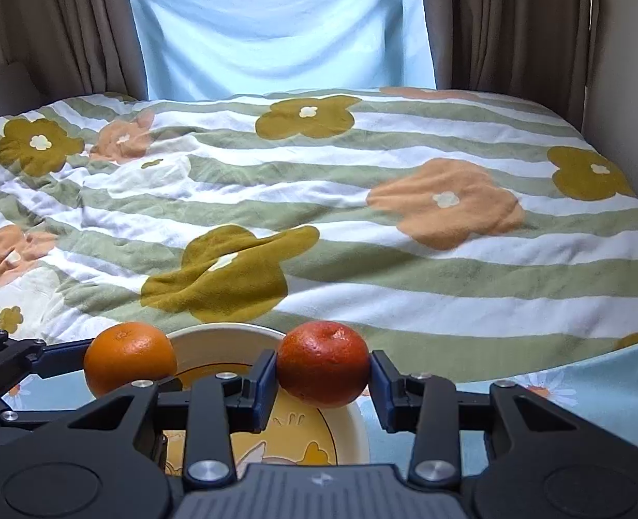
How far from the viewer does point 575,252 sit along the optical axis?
541 millimetres

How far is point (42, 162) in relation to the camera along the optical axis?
36.17 inches

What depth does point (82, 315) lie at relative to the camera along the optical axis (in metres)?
0.585

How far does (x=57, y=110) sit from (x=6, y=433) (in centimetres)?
143.8

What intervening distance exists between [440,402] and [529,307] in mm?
495

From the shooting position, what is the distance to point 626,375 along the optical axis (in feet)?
0.768

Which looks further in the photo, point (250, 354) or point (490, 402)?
point (250, 354)

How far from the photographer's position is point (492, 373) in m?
0.434

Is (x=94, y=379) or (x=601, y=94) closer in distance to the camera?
(x=94, y=379)

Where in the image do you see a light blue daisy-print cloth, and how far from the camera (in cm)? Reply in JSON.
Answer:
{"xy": [626, 389], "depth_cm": 22.6}

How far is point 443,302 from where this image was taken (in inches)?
20.88

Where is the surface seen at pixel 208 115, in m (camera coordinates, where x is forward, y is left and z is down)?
(1.023, 0.317, -0.415)

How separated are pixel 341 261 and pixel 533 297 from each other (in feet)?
0.977

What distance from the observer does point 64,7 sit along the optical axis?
98.0cm

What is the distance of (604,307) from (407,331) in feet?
1.005

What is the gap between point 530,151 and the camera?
795mm

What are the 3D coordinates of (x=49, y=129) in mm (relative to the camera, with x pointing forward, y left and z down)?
(1017, 911, -446)

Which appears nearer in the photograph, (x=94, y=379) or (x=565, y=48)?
(x=94, y=379)
